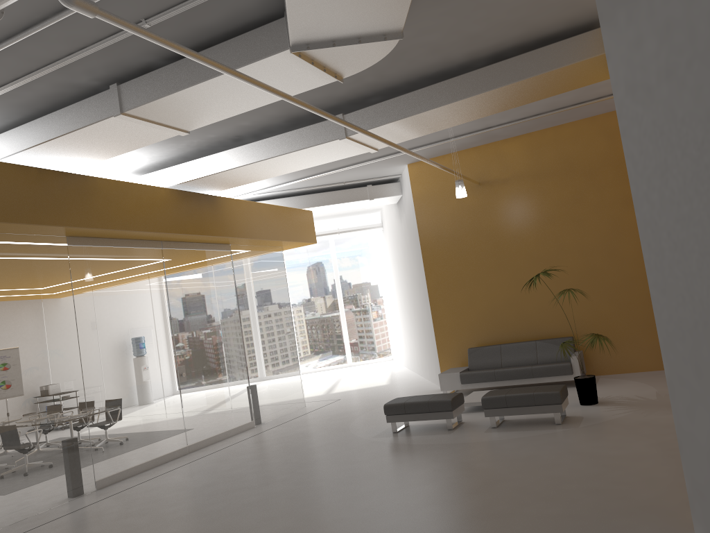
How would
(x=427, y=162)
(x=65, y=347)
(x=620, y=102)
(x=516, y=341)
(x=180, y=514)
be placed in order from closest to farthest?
(x=620, y=102) < (x=180, y=514) < (x=65, y=347) < (x=427, y=162) < (x=516, y=341)

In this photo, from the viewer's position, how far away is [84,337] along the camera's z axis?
8.05 m

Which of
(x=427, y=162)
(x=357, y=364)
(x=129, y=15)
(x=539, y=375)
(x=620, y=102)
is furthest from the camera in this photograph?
(x=357, y=364)

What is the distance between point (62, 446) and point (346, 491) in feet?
12.3

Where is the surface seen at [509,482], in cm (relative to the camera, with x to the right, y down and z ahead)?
(141, 197, 560)

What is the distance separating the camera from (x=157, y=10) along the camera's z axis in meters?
5.19

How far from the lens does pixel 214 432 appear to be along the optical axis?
9936 millimetres

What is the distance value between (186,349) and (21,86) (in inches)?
185

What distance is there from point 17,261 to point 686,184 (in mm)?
7086

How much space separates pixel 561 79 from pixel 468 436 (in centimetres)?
446

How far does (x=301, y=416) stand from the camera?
11245 millimetres

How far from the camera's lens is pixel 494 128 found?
10448 millimetres

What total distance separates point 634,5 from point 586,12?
3.01 metres

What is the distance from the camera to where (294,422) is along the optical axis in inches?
420

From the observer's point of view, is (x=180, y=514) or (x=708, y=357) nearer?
(x=708, y=357)

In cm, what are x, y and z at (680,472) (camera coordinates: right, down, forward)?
(274, 173, 518)

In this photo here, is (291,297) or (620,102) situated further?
(291,297)

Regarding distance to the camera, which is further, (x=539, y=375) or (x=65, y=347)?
(x=539, y=375)

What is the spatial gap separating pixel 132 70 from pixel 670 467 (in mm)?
6315

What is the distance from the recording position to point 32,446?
714 cm

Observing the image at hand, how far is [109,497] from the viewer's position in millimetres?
7322

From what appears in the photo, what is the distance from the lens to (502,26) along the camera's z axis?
6550 mm

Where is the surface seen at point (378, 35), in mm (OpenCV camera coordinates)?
(204, -2030, 5397)
